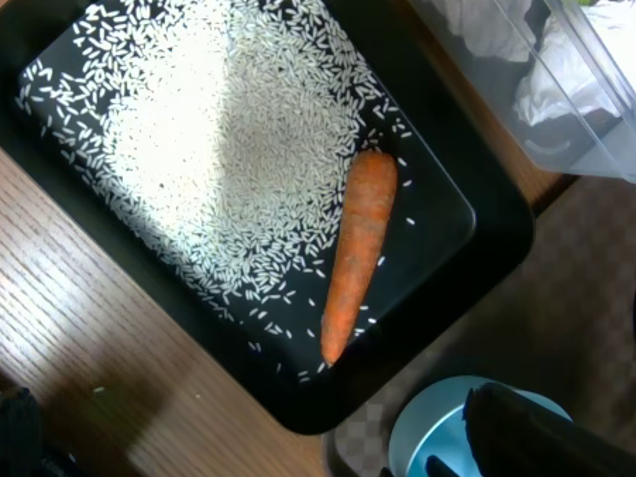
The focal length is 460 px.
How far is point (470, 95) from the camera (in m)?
0.28
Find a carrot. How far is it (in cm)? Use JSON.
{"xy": [370, 191], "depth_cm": 25.2}
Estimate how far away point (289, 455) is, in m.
0.31
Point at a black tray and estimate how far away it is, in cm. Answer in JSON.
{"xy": [461, 249], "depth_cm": 29.5}
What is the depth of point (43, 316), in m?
0.27
